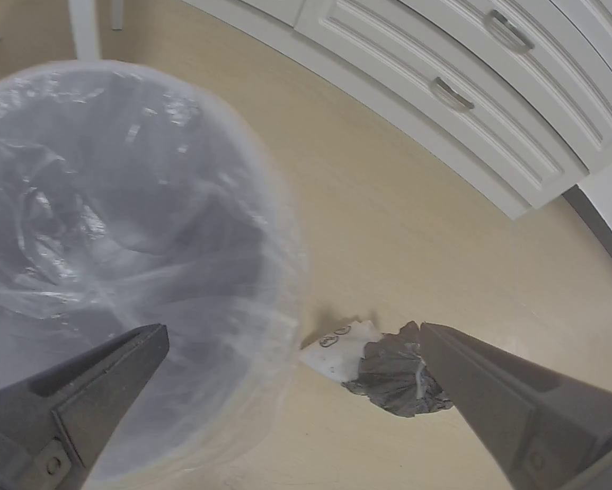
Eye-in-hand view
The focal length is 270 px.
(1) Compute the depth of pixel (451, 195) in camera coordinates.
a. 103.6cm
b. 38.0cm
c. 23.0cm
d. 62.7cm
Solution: d
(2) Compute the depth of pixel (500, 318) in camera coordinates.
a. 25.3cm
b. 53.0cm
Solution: b
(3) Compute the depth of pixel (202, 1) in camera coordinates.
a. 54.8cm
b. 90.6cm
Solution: a
